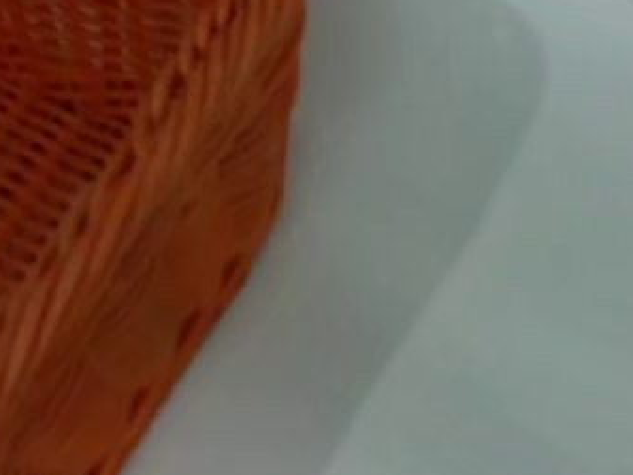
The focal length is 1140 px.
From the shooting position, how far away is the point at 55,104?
349 mm

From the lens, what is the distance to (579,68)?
301mm

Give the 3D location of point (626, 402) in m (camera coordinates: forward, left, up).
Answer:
(0.252, -0.070, -0.037)

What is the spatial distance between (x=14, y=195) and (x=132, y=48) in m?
0.06

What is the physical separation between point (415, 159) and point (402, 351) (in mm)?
56

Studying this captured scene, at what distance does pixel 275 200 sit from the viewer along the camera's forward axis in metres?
0.29

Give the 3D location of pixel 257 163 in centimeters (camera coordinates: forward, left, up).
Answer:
(25.5, 1.3, 1.6)

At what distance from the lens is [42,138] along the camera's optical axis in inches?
13.49

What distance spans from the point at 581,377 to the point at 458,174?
2.63 inches

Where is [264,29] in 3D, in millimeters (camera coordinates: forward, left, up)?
(215, 9, 39)

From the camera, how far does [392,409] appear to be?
0.27m

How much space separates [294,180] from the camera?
31.5 cm

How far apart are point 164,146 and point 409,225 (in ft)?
0.35

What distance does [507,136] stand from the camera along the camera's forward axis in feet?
0.98

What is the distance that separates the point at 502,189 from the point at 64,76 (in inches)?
5.29

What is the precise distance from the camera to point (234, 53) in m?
0.21

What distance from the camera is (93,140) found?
338 millimetres

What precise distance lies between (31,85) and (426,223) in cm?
13.4
